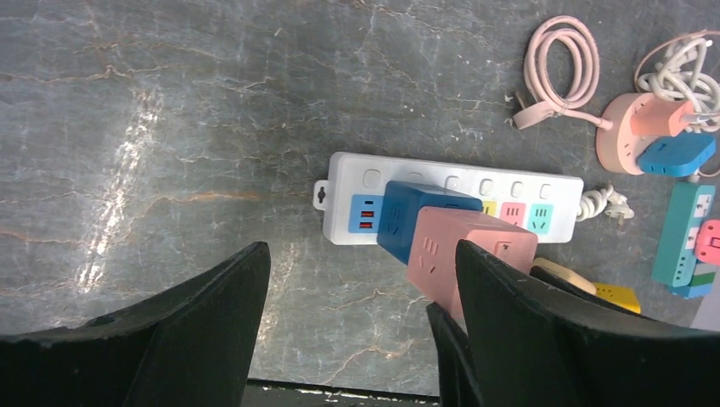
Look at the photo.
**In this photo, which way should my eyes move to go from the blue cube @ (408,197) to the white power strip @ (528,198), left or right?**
right

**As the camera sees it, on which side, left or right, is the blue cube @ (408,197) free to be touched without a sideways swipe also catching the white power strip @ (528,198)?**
left

